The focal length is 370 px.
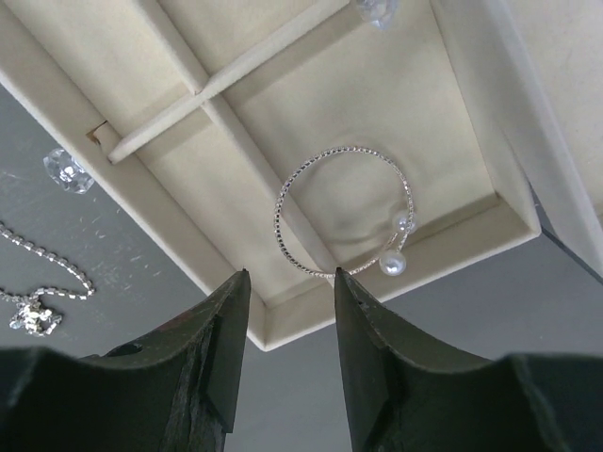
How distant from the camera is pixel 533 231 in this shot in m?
0.144

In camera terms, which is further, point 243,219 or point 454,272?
point 454,272

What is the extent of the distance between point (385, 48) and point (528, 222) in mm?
88

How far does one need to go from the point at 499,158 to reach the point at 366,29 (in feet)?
0.231

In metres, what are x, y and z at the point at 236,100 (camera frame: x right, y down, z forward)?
(-0.025, -0.050, 0.142)

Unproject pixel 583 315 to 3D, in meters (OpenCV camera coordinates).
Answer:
(0.168, 0.052, 0.217)

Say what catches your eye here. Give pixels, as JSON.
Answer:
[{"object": "bangle hoop", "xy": [391, 263]}]

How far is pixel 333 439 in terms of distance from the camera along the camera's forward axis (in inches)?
10.77

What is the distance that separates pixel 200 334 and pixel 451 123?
0.402 ft

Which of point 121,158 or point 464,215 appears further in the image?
point 464,215

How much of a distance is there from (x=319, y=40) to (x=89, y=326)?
0.189 meters

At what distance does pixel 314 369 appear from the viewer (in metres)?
0.231

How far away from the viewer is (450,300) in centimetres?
20.6

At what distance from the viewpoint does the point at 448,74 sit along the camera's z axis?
13.6cm

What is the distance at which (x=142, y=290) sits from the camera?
192 millimetres

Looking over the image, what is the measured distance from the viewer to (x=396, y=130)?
148 millimetres

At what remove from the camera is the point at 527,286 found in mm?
203
